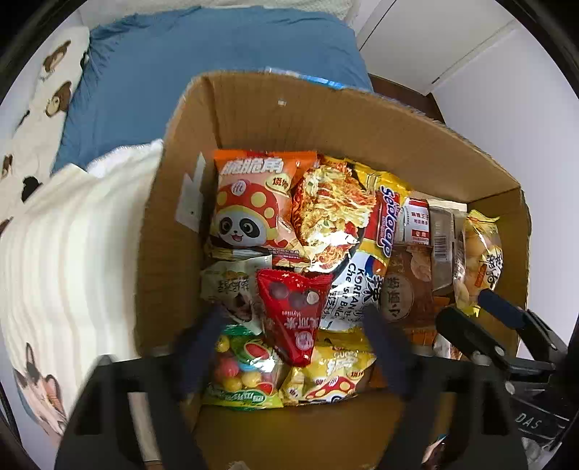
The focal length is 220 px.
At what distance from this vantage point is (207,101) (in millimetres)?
106

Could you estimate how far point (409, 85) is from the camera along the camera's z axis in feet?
4.274

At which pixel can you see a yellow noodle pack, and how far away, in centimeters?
(362, 231), 16.6 centimeters

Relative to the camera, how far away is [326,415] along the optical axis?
15.9 centimetres

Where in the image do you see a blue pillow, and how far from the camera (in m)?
(217, 65), 0.533 m

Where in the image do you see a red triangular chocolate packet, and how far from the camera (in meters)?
[293, 315], 0.126 meters

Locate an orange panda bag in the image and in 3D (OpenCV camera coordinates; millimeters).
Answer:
(253, 206), at (-23, -24, 139)

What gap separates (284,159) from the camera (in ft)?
0.484

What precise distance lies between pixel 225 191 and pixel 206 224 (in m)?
0.039

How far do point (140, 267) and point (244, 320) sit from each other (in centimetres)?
9.7

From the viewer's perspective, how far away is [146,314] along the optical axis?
83mm

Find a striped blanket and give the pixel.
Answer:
(72, 260)

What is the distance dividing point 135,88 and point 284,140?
0.748 meters

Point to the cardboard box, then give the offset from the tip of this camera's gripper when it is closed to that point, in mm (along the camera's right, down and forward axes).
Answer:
(326, 119), offset (24, -117, -1)

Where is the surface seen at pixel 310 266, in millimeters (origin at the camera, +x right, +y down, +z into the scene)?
(14, 16, 158)

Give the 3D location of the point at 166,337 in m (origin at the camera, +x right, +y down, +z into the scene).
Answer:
(-0.069, 0.051, 0.101)

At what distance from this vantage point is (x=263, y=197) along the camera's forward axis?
0.454 ft

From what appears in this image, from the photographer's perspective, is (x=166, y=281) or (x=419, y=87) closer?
(x=166, y=281)

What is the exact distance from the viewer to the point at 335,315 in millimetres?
170

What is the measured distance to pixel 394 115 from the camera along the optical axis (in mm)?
114

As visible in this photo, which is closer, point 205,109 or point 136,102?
point 205,109

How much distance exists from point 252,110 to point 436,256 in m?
0.229

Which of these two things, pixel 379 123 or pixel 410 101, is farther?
pixel 410 101
